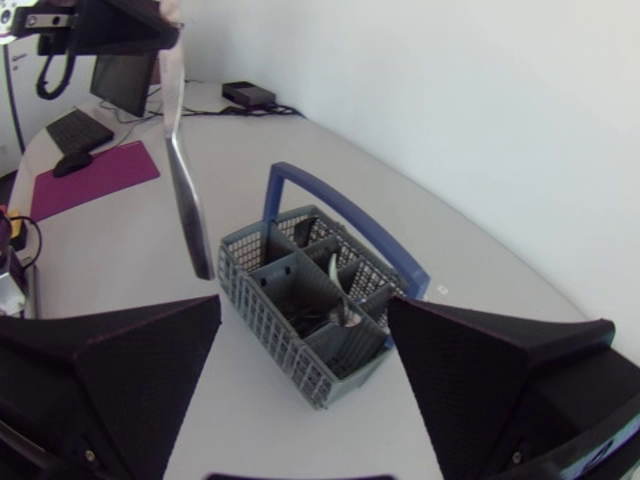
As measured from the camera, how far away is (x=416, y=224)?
64.7cm

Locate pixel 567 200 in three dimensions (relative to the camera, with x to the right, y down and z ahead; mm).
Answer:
(541, -76, 494)

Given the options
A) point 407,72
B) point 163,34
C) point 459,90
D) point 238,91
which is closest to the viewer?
point 163,34

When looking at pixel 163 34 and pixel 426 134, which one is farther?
pixel 426 134

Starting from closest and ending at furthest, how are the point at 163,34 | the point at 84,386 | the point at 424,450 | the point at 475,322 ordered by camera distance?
the point at 84,386, the point at 475,322, the point at 163,34, the point at 424,450

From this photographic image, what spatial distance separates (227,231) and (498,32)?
71.2 centimetres

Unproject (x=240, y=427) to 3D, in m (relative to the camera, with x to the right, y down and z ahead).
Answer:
(-0.089, 0.219, 0.296)

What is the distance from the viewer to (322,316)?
1.145 ft

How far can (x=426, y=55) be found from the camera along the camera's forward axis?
61.8cm

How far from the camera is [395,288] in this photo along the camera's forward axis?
0.360m

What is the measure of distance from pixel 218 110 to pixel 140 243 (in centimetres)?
71.1

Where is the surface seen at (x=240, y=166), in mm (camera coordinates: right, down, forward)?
(-194, -181, 711)

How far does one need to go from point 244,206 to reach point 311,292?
298mm

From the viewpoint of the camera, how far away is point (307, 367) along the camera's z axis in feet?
0.946

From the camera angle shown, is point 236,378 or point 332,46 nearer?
point 236,378

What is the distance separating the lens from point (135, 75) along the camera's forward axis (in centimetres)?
71.3

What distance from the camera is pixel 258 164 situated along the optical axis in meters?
0.728

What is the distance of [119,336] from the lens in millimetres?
48

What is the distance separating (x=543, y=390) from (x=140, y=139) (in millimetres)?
979

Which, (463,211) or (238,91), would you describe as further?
(238,91)

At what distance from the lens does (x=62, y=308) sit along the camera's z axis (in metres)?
0.338

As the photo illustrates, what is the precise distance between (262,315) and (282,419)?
5.17 inches

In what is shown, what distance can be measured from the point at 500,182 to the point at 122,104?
1142 mm
